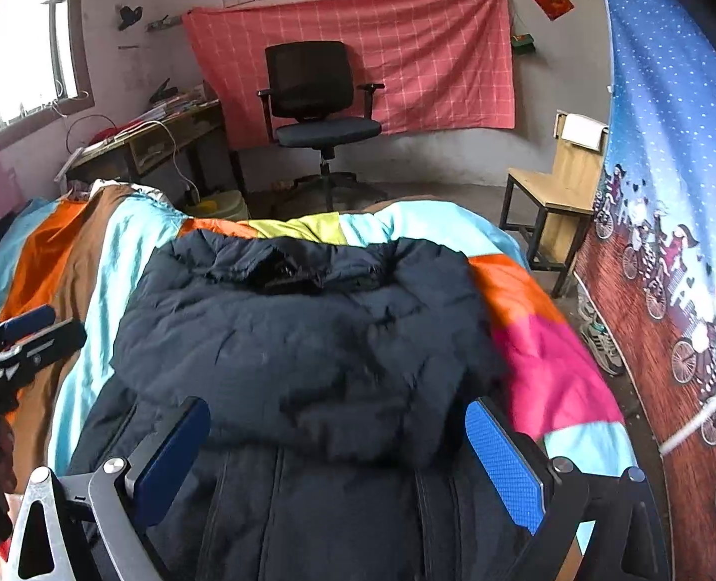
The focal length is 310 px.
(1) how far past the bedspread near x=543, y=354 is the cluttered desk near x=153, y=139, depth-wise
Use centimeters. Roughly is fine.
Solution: 51 cm.
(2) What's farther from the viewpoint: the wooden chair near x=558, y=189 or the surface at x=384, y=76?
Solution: The surface at x=384, y=76.
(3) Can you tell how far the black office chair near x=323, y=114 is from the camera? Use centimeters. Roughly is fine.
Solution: 152 cm.
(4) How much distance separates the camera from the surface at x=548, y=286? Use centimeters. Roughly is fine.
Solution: 113 cm.
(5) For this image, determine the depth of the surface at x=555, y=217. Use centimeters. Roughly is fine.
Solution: 120 cm.
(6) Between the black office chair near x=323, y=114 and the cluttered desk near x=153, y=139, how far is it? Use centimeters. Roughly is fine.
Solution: 96 cm.
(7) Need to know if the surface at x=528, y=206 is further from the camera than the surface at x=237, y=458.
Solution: Yes.
